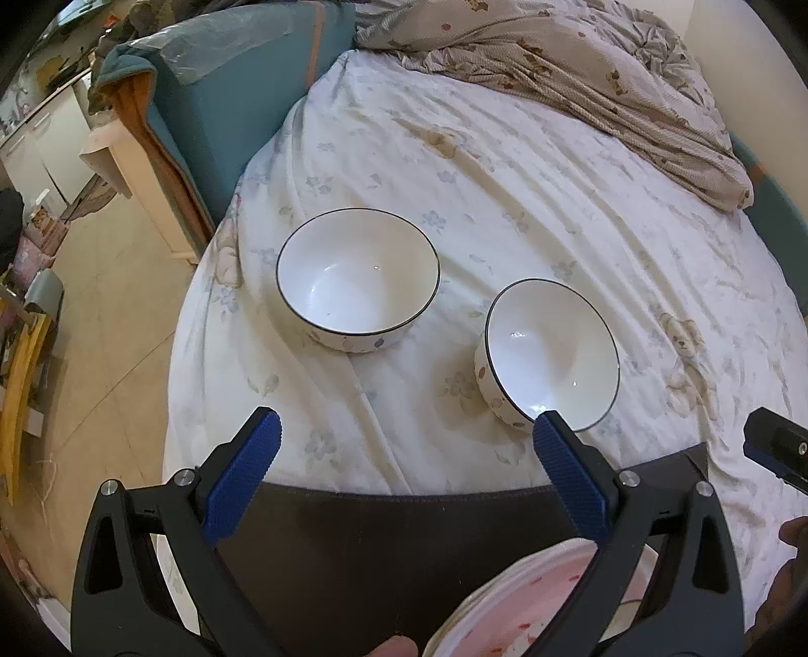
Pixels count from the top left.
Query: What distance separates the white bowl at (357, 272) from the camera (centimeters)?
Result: The distance from the camera to the white bowl at (357, 272) is 26.1 cm.
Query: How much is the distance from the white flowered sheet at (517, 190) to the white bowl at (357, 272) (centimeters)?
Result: In the real scene, the white flowered sheet at (517, 190) and the white bowl at (357, 272) are separated by 22.3 cm, point to point.
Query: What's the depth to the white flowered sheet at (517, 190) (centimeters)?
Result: From the viewpoint of this photo, the white flowered sheet at (517, 190) is 33.2 cm away.
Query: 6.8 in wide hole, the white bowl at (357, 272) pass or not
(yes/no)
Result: yes
